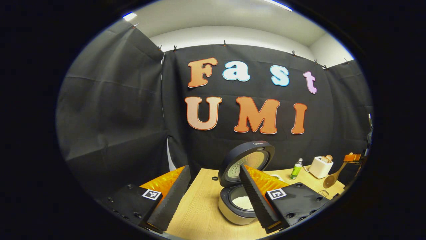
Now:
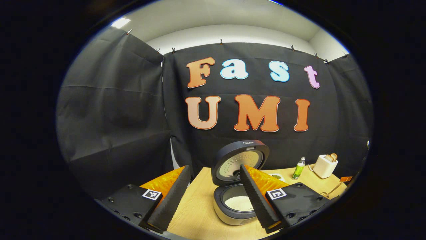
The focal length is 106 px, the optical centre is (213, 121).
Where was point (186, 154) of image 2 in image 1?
[182, 155]
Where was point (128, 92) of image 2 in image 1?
[127, 87]
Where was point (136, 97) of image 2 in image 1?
[135, 94]
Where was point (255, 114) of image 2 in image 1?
[255, 116]
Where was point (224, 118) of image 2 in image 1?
[223, 119]
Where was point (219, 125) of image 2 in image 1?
[218, 126]
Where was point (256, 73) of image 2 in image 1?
[258, 76]
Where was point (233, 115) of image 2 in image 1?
[233, 117]
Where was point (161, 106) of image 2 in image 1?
[159, 105]
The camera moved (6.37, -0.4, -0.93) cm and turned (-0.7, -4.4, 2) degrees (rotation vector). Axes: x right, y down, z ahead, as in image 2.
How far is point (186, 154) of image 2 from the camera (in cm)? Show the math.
Match in image 1: (182, 155)
Lens distortion: too large to triangulate
Depth ≈ 106.1 cm
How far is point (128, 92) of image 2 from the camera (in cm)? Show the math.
Match in image 1: (127, 87)
Lens distortion: too large to triangulate
Depth ≈ 53.7 cm
